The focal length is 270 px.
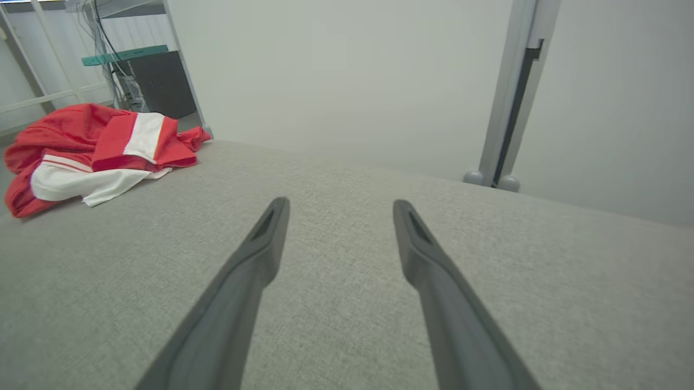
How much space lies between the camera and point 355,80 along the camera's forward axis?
0.615 metres

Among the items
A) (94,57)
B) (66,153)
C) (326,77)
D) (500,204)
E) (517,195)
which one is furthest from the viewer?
(94,57)

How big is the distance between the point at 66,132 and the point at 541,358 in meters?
0.574

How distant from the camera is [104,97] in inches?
92.44

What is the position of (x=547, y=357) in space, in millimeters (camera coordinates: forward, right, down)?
(140, 112, 92)

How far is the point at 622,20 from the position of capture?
357 millimetres

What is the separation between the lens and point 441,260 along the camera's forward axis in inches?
2.97

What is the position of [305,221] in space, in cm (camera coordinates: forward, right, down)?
(25.8, -3.8, 2.8)

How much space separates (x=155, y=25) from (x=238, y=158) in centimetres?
310.2

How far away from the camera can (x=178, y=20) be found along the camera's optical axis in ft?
2.692

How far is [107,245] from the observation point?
0.817 feet

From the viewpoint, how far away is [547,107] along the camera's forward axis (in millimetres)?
459

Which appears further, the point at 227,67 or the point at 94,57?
the point at 94,57

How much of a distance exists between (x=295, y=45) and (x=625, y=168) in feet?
2.376

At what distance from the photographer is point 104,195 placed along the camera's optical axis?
0.328 metres

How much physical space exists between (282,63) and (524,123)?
1.917 ft

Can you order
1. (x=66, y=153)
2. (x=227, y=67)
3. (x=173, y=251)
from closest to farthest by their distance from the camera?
1. (x=173, y=251)
2. (x=66, y=153)
3. (x=227, y=67)

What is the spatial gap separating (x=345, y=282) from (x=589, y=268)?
0.183 m

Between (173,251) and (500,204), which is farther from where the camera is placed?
(500,204)

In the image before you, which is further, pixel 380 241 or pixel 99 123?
pixel 99 123

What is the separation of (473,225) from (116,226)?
1.196 feet

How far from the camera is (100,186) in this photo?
33.2cm

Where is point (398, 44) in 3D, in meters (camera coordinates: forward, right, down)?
(0.529, 0.108, -0.299)
